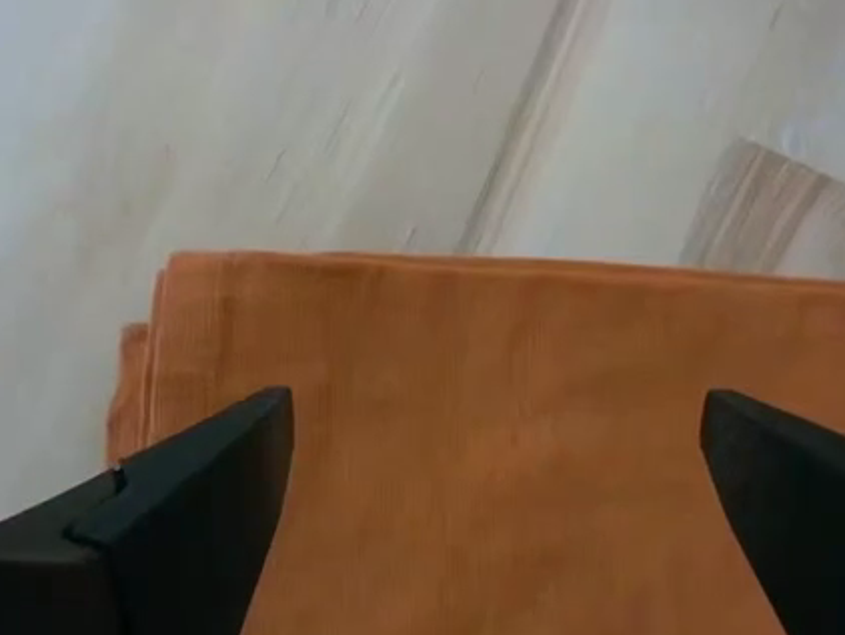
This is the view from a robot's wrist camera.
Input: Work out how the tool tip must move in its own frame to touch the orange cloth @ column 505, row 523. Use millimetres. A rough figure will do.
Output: right: 5 millimetres, down: 48 millimetres, forward: 32 millimetres
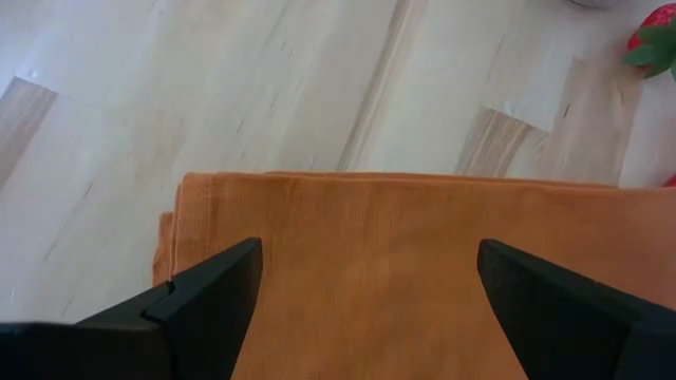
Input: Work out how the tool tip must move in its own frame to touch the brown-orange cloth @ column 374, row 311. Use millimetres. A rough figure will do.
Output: right: 5 millimetres, down: 49 millimetres, forward: 32 millimetres
